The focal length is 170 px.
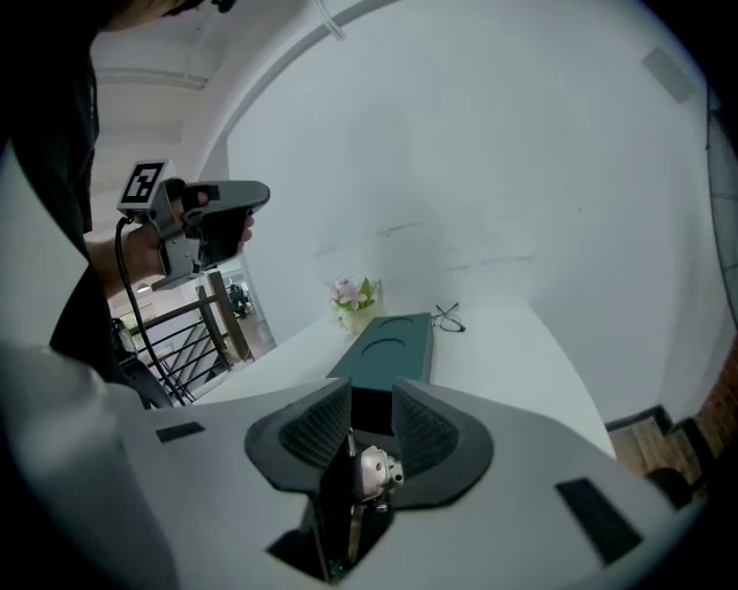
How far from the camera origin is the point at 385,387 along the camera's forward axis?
216mm

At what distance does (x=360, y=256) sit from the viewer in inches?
25.47

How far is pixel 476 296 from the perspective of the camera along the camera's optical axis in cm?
49.6

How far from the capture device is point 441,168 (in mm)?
428

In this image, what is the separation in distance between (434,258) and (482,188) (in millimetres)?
254

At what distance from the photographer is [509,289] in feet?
1.457

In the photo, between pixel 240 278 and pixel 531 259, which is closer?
pixel 531 259

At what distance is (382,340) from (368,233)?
406 millimetres

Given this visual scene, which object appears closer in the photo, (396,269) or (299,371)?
(299,371)

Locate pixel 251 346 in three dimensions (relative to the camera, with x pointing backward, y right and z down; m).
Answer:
(-2.687, -2.138, 0.936)

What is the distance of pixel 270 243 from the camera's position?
85.1cm

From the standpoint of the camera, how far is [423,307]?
0.587m

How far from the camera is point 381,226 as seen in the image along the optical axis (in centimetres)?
57.5

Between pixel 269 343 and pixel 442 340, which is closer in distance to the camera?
pixel 442 340

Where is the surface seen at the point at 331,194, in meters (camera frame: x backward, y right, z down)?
(-0.614, -0.156, -0.388)

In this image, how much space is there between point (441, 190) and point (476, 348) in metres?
0.441

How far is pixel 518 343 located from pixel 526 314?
156 mm

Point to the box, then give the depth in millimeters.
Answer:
(386, 345), 321 millimeters
